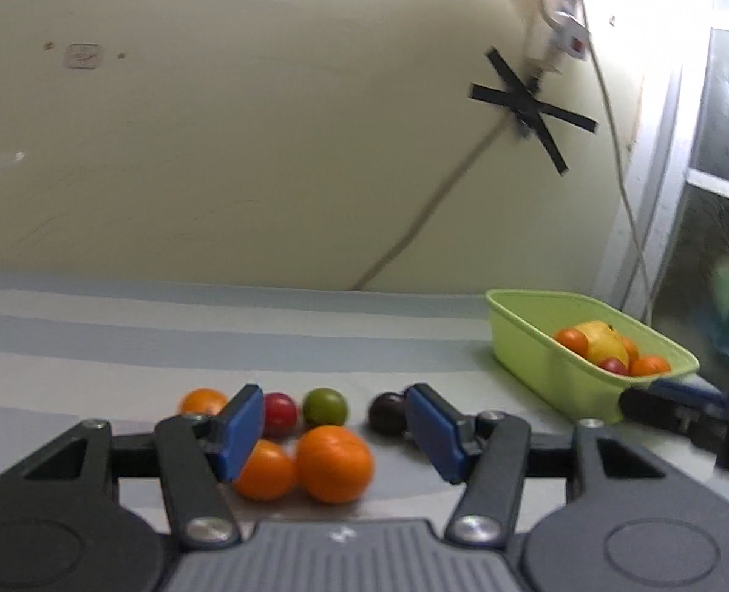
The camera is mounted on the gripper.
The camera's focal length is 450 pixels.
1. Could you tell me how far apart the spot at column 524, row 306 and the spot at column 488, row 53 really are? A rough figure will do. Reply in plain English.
Straight-line distance, the spot at column 524, row 306 to the spot at column 488, row 53: 0.30 metres.
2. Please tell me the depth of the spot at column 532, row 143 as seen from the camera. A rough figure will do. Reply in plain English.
From the viewpoint of this photo, the spot at column 532, row 143 is 0.54 metres away.
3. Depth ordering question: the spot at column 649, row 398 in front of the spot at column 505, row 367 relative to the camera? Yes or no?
yes
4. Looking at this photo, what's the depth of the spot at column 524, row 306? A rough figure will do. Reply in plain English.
The distance between the lens and the spot at column 524, row 306 is 0.43 metres.
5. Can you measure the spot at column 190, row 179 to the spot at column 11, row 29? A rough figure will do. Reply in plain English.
A string stretched from the spot at column 190, row 179 to the spot at column 11, row 29 would measure 0.26 metres.
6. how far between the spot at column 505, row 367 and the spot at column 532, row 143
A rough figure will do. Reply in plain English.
As the crow flies, the spot at column 505, row 367 to the spot at column 532, row 143 is 0.32 metres.
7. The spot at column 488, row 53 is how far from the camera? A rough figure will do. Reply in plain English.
The distance between the lens and the spot at column 488, row 53 is 0.47 metres.
